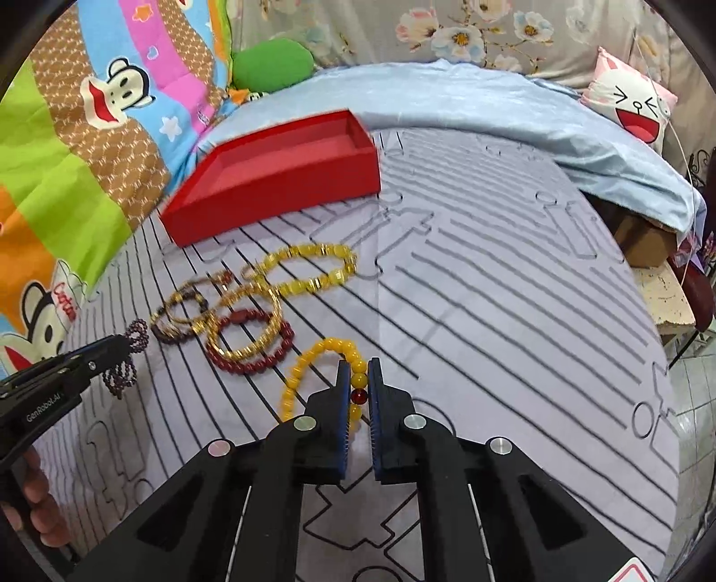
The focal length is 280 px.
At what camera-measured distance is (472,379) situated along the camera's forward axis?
0.471 feet

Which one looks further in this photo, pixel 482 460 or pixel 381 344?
pixel 381 344

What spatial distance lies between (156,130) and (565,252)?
2.200ft

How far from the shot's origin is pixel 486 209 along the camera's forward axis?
234 mm

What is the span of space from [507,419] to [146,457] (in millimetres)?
235

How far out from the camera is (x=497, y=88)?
558 millimetres

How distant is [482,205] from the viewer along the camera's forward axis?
0.782 feet

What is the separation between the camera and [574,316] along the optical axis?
0.501ft

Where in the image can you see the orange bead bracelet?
[322, 358]

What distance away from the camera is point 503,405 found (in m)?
0.13

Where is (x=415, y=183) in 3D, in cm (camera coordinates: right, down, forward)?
(6.0, -12.6, 27.5)

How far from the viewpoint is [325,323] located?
0.18 meters

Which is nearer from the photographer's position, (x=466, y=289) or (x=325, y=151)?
(x=466, y=289)

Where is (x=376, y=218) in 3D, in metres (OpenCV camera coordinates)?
(0.016, -0.075, 0.243)

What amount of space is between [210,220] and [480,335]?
0.898 feet

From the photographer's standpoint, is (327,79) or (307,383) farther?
(327,79)

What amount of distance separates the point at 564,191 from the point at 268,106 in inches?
27.50

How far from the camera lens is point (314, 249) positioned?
22.3 centimetres
